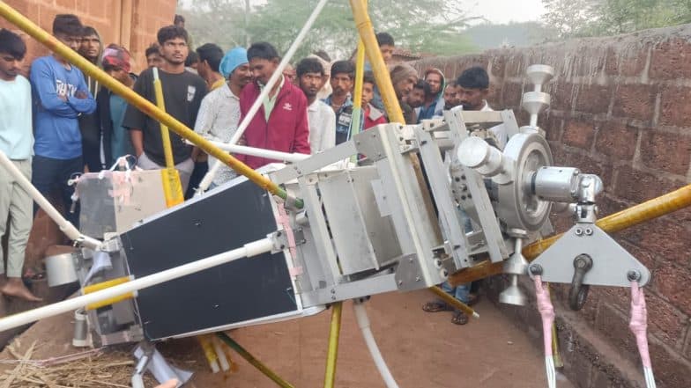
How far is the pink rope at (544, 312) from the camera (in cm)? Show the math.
Endpoints: (539, 276), (553, 358)
Actual span ≈ 23.8 cm
Span in the image = √((553 − 539)² + (358 − 276)²) = 83 px
Focal length ≈ 560 px
Distance = focal length × actual span / span in the image = 560 × 23.8 / 83 = 160.6 cm
